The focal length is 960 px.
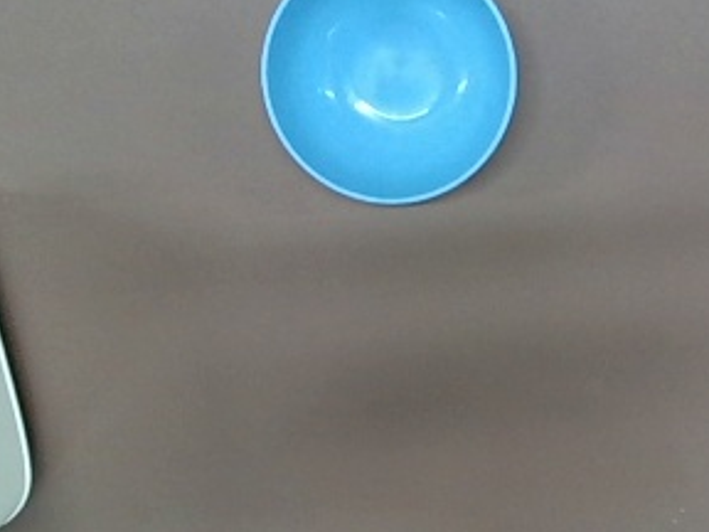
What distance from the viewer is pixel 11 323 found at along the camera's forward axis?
624mm

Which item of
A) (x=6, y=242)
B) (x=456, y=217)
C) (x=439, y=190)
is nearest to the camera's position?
(x=439, y=190)

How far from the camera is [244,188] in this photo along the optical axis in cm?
58.0

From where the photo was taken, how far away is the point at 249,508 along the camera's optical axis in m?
0.635

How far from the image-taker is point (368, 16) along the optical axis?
52.3 centimetres

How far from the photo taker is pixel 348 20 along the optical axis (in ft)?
1.716

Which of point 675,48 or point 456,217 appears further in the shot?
point 456,217

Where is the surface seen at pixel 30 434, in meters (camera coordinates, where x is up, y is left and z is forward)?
(-0.107, 0.204, 0.642)

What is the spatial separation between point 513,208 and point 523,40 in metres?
0.098

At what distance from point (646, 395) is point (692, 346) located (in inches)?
1.67

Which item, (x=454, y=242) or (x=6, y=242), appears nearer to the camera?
(x=454, y=242)

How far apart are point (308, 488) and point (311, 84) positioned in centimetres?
26.1

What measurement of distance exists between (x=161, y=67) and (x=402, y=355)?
223mm

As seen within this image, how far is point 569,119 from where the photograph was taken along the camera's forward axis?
0.541 m

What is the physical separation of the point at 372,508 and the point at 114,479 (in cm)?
16.8

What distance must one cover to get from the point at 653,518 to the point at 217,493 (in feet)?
0.923

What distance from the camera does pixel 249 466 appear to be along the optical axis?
2.057ft

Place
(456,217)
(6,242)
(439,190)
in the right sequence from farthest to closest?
(6,242) > (456,217) > (439,190)

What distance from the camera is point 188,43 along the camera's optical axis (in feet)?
1.846

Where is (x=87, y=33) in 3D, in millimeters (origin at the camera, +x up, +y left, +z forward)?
(135, 152, 570)

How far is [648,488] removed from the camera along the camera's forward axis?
593 mm

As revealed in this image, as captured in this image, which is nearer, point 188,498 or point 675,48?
point 675,48

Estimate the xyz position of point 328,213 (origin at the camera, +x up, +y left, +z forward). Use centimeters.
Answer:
(3.2, 1.4, 57.6)
